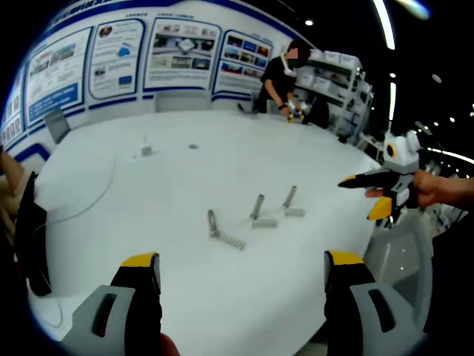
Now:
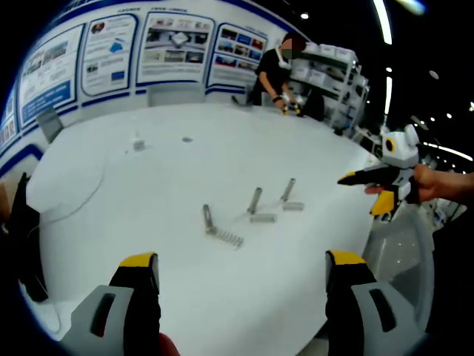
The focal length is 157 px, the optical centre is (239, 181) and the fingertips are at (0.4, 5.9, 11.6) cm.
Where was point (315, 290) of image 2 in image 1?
[315, 293]
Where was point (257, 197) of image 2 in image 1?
[259, 203]
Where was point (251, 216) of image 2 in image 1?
[253, 222]
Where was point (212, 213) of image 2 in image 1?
[216, 218]
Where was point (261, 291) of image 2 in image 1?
[261, 292]
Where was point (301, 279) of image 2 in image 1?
[301, 282]
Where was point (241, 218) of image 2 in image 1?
[243, 223]
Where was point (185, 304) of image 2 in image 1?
[187, 304]
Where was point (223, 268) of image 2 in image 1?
[225, 269]
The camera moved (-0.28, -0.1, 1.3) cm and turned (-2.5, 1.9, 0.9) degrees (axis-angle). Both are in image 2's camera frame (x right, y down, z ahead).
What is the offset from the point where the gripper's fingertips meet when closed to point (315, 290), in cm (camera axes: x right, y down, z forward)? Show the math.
In image 1: (315, 293)
Lens distortion: too large to triangulate
Estimated depth ≈ 19.0 cm
Right of the camera ≈ 12.6 cm
Down from the camera ≈ 17.9 cm
From the fingertips = (right, down, depth) - fingertips = (12.6, 17.9, 19.0) - (0.4, 5.9, 11.6) = (12.2, 12.0, 7.4) cm
Between the fingers? no
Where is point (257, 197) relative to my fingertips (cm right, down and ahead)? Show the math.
In image 1: (259, 203)
Lens distortion: small
Corrected for the turn = (259, 203) rotated by (2.5, -1.9, -0.9) degrees = (254, 196)
Parallax in x = 254 - 257 = -3 px, too small to triangulate
Estimated depth ≈ 28.2 cm
Right of the camera = (x - centre x) × depth / focal length = (257 - 239) × 28.2 / 157 = 3.2 cm
Down from the camera = (y - centre y) × depth / focal length = (197 - 181) × 28.2 / 157 = 2.9 cm
From the fingertips = (right, down, depth) - fingertips = (3.2, 2.9, 28.2) - (0.4, 5.9, 11.6) = (2.8, -3.0, 16.6) cm
Between the fingers? no
